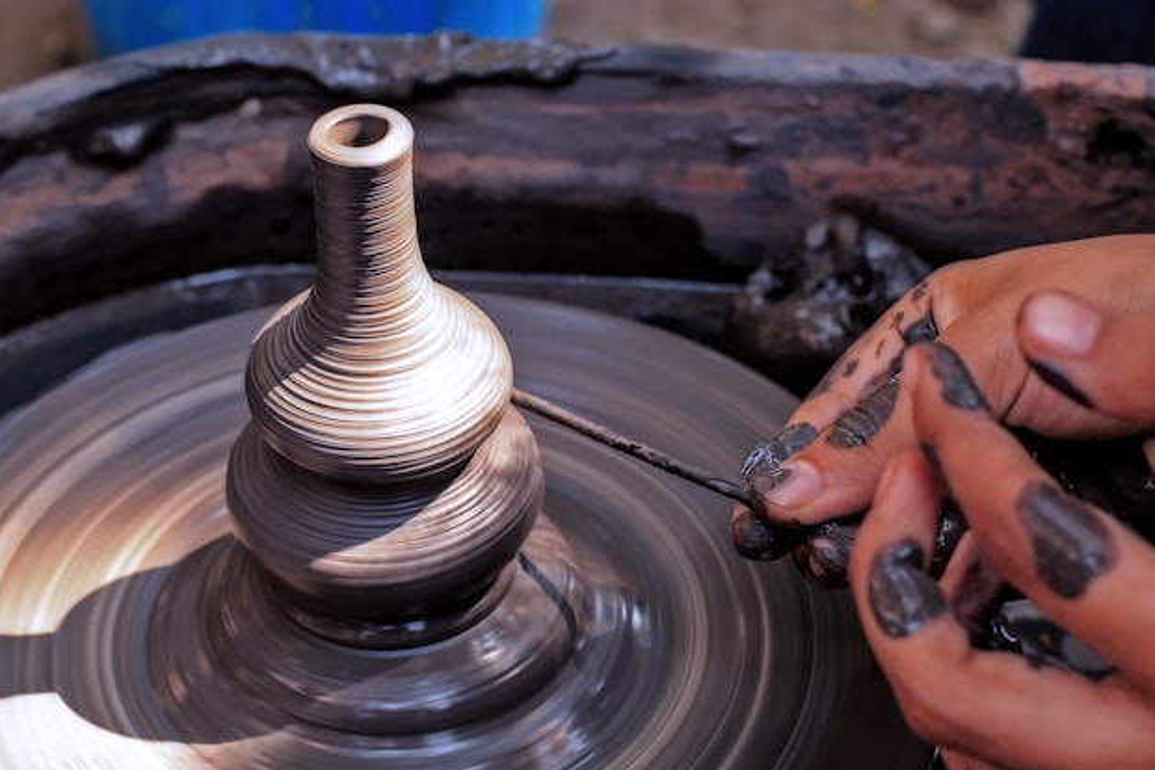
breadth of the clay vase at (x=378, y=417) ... 6 cm
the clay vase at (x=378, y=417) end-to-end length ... 13 cm
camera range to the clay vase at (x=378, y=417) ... 58 cm
